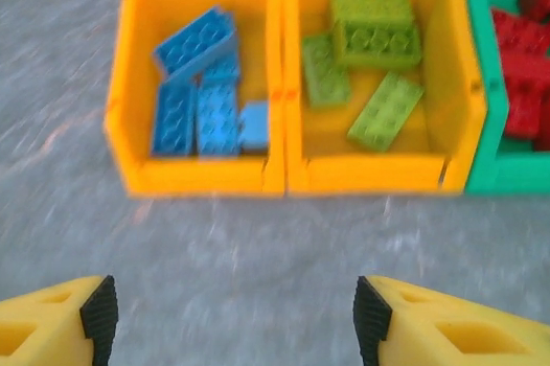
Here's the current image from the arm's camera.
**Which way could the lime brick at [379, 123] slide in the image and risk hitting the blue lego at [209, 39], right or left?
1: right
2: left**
2

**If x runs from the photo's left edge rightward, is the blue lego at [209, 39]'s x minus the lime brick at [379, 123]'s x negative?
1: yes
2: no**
1

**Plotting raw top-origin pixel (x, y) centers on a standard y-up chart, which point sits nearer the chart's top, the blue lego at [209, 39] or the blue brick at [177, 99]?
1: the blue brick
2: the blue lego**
1

